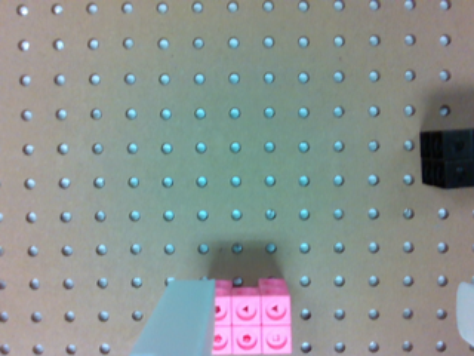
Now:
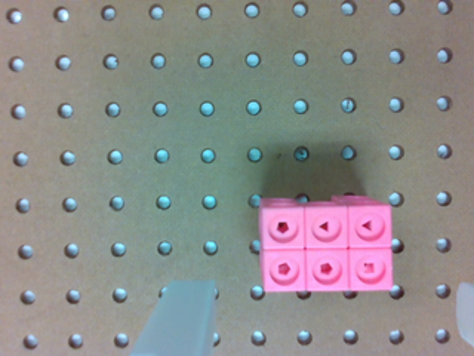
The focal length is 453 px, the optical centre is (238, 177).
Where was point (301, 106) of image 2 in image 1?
[237, 213]
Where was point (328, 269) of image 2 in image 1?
[248, 338]
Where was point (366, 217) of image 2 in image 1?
[274, 303]
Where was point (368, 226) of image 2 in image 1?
[275, 308]
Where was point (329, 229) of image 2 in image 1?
[249, 310]
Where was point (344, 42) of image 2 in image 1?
[267, 171]
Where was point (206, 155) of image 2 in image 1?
[168, 248]
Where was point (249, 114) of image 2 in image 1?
[199, 220]
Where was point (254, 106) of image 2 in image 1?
[203, 213]
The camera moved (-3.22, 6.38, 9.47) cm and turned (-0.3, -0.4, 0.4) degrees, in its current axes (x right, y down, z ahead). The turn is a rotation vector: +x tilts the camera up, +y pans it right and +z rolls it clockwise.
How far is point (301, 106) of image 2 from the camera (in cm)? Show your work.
In image 1: (237, 213)
Lens distortion: small
Corrected for the turn = (237, 213) rotated by (0.3, 0.4, -0.4) degrees = (240, 211)
Parallax in y = 211 − 106 = 105 px
Pixels from centre = 211 − 177 = 34 px
Depth = (focal length × move down − pixels from centre × move ahead) ÷ parallax = (453 × 6.38 − 34 × 9.47) ÷ 105 = (2890.14 − 321.98) ÷ 105 = 2568.16 ÷ 105 = 24.5 cm
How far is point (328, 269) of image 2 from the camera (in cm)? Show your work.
In image 1: (248, 338)
Lens distortion: small
Corrected for the turn = (248, 338) rotated by (0.3, 0.4, -0.4) degrees = (252, 335)
Parallax in x = 252 − 328 = -76 px
Pixels from centre = 252 − 238 = 14 px
Depth = (focal length × move right − pixels from centre × move ahead) ÷ parallax = (453 × (-3.22) − 14 × 9.47) ÷ (-76) = (-1458.66 − 132.58) ÷ (-76) = -1591.24 ÷ (-76) = 20.9 cm
